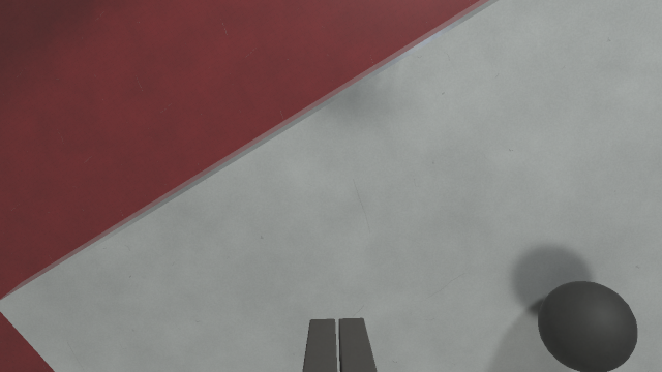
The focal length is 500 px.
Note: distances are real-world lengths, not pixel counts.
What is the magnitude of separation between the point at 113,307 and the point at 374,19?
707mm

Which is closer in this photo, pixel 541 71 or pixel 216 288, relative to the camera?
pixel 541 71

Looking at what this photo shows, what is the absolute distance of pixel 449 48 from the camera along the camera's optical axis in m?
0.232

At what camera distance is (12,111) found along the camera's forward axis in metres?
0.930

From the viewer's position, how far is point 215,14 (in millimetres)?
865

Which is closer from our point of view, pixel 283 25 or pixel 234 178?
pixel 234 178

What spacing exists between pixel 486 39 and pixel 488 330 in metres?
0.156

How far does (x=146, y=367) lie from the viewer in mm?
293

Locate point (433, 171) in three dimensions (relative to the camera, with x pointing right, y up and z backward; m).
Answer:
(0.052, 0.008, -0.250)

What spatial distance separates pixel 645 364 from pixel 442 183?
0.161 meters

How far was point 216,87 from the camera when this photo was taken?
90.3 centimetres

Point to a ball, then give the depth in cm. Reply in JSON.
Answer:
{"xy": [588, 327], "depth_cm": 23.0}

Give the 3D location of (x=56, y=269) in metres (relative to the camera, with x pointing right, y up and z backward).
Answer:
(-0.152, -0.046, -0.275)

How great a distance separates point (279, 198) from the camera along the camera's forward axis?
0.258 m

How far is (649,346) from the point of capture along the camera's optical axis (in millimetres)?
277

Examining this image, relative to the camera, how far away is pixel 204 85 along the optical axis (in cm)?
90.3

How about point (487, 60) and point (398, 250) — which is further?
point (398, 250)
